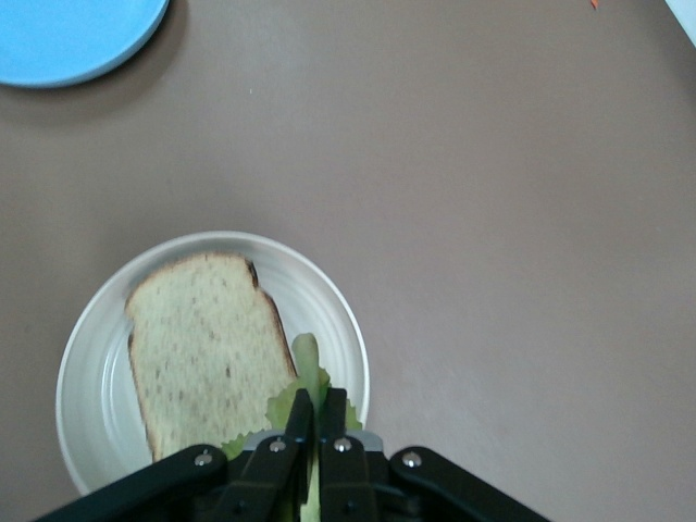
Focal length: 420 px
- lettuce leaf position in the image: [307, 382]
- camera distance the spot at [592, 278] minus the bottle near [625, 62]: Can't see any bottle.
